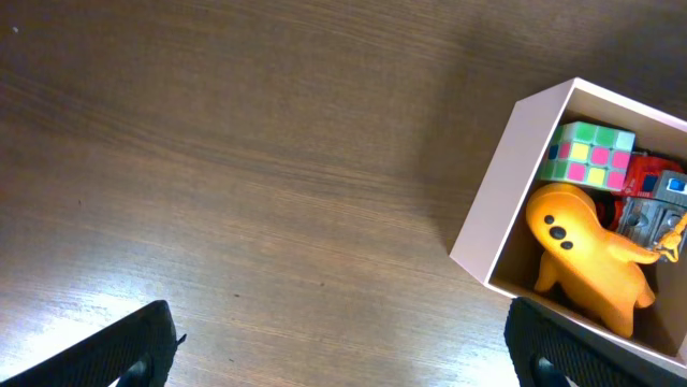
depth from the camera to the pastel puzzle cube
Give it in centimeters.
32.7cm.
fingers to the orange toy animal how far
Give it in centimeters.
32.4cm.
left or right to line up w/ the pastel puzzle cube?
Right.
